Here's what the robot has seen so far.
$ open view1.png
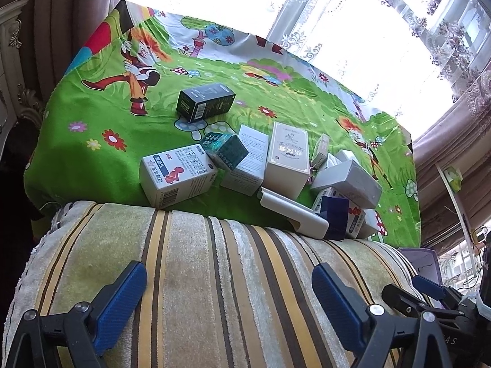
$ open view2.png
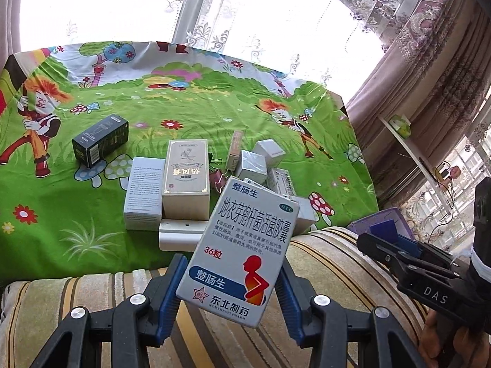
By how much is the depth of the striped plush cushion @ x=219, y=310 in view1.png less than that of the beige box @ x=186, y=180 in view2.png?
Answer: 12.1 cm
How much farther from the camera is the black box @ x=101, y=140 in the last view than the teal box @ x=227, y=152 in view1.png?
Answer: 3.9 cm
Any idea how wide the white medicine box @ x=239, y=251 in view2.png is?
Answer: 3.9 cm
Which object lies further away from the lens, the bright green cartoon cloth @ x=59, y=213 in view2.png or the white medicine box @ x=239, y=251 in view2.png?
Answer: the bright green cartoon cloth
